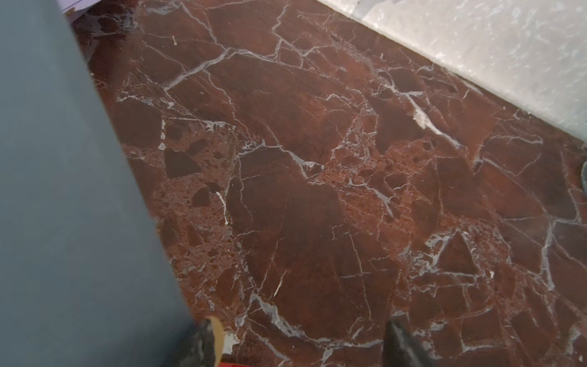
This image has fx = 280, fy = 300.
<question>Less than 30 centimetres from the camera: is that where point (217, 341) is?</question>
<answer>yes</answer>
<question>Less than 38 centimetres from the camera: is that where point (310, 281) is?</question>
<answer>yes</answer>
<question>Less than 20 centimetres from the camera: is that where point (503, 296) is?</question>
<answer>no</answer>
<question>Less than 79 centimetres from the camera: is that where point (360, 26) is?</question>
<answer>yes</answer>
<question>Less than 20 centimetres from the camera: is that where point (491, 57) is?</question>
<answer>no</answer>
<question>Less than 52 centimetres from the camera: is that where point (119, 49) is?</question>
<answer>yes</answer>
